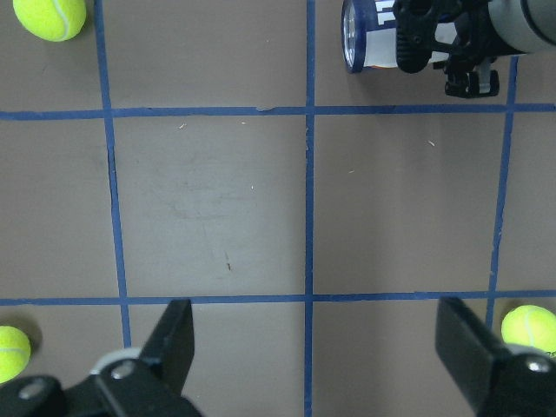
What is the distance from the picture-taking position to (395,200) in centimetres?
50.5

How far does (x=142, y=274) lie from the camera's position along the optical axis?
20.41 inches

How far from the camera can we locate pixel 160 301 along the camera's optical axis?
526 mm

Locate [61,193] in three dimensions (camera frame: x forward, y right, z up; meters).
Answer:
(0.496, -0.274, 0.017)

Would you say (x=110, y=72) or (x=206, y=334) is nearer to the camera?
(x=110, y=72)

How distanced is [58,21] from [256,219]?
0.30 m

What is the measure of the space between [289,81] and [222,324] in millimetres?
319

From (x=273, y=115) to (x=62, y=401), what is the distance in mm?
419

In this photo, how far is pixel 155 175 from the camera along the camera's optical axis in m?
0.49

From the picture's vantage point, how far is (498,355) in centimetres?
10.7

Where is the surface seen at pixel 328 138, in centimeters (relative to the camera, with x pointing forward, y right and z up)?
(48.9, 5.2, 8.2)

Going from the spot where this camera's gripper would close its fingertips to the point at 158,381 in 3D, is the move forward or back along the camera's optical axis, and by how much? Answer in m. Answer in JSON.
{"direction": "back", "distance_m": 0.061}

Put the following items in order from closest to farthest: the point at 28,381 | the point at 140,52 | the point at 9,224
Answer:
the point at 28,381
the point at 140,52
the point at 9,224

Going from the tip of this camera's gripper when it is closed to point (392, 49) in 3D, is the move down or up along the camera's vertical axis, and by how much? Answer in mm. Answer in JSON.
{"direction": "up", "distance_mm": 195}

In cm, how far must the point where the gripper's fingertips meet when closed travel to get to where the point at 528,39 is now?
21.9

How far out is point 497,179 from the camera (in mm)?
502

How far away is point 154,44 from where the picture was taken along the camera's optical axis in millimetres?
464

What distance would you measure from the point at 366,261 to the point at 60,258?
15.26 inches

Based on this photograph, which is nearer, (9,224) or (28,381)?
(28,381)

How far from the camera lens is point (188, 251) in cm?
51.3

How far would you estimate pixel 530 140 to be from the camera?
49.4 cm

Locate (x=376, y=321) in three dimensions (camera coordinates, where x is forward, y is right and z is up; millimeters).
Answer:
(536, 121, -150)

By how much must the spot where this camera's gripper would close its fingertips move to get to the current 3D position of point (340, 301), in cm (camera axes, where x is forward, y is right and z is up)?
(37.0, 6.0, -8.4)

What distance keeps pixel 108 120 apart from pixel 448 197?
1.389 ft

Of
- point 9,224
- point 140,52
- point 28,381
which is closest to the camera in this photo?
point 28,381

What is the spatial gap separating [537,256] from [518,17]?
1.239 feet
